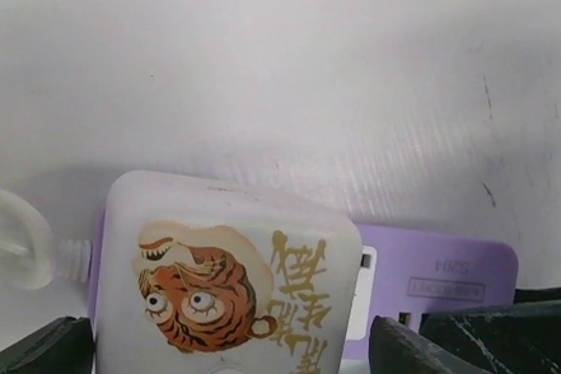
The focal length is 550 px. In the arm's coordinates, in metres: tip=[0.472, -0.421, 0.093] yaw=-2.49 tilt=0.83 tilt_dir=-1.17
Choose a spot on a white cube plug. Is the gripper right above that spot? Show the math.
White cube plug: pixel (228, 302)
Where the gripper would land: (219, 329)
Error right in the image: about -0.004 m
Error up in the image: about 0.012 m
Image right, in the arm's axes = (cos(yaw), sin(yaw)) = (cos(-2.49), sin(-2.49)) = (-0.795, -0.606)
Image up, in the arm's axes = (-sin(yaw), cos(yaw)) = (0.606, -0.795)
Move = error right * image right + error up * image up = -0.004 * (-0.795, -0.606) + 0.012 * (0.606, -0.795) = (0.010, -0.007) m
Target = tip + move = (0.472, -0.421) + (0.010, -0.007) = (0.482, -0.428) m
Length of the move = sqrt(0.010^2 + (-0.007)^2) = 0.012 m
Lined up (within 0.02 m)? 0.012 < 0.02, so yes
